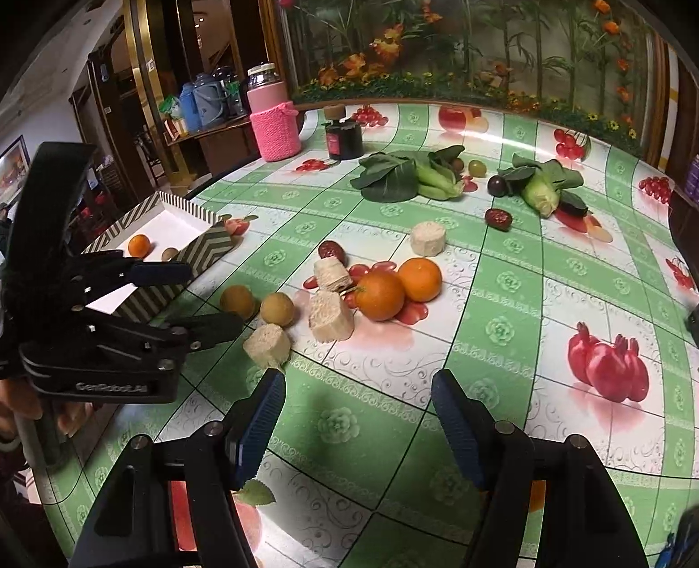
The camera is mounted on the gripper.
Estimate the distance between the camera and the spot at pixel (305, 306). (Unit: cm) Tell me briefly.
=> 19.5 centimeters from the camera.
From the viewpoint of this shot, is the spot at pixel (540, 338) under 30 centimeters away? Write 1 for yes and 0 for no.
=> 1
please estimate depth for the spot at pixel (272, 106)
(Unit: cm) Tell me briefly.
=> Around 38.1 centimeters.
